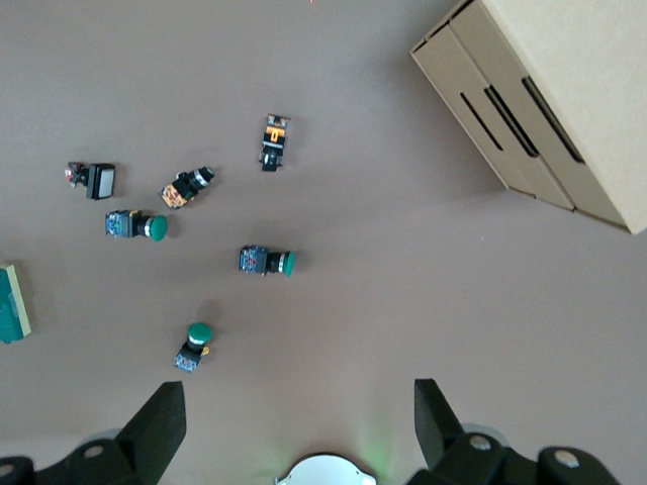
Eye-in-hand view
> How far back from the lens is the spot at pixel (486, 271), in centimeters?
60.8 centimeters or so.
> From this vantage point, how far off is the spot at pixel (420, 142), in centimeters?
55.2 centimeters.
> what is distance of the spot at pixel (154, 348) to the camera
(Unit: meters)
0.652 meters, roughly.
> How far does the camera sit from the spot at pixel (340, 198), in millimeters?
The spot at pixel (340, 198) sits about 576 millimeters away.
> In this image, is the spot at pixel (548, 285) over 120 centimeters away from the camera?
no
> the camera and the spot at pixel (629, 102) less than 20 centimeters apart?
no
